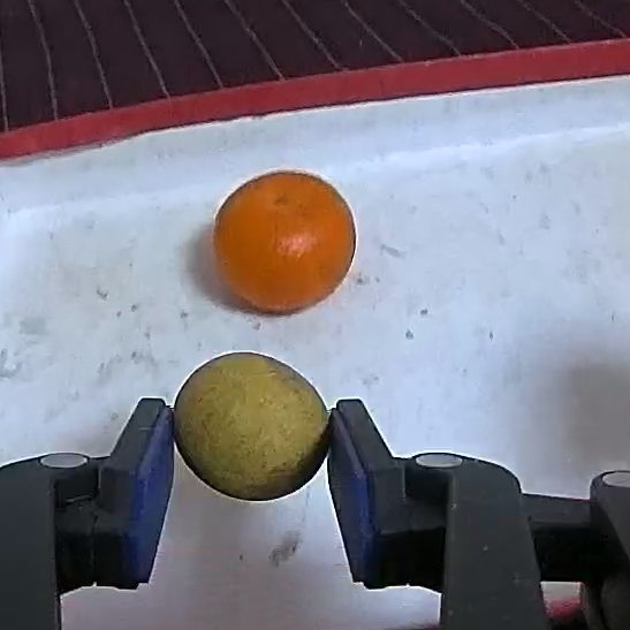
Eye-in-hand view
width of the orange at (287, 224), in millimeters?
42 mm
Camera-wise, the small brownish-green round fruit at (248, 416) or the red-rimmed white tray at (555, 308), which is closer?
the small brownish-green round fruit
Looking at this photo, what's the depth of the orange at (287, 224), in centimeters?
24.8 cm
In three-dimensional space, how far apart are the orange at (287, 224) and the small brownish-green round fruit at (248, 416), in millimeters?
114 mm
